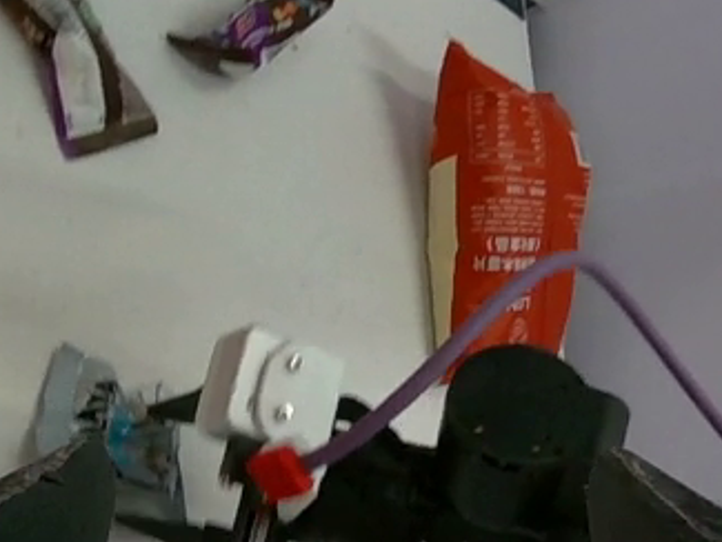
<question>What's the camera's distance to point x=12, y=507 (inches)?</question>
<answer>4.3</answer>
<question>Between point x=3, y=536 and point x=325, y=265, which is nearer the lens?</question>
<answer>point x=3, y=536</answer>
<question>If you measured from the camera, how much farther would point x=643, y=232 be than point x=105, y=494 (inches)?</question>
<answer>31.2</answer>
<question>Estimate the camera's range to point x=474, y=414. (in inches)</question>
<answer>12.7</answer>
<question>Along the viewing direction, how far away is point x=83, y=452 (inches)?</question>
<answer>5.4</answer>
